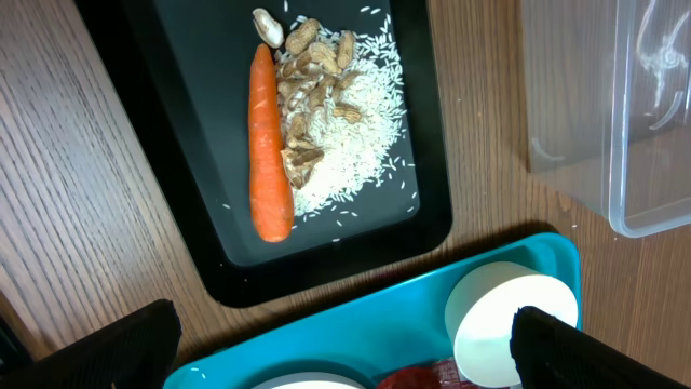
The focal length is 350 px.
the carrot seen at column 270, row 187 lateral offset from the jaws:
Left 0.052 metres
fingertips → the shallow black rectangular tray seen at column 184, row 96:
0.205 metres
forward gap from the jaw tips along the gripper's axis to the carrot seen at column 270, row 187:
0.149 metres
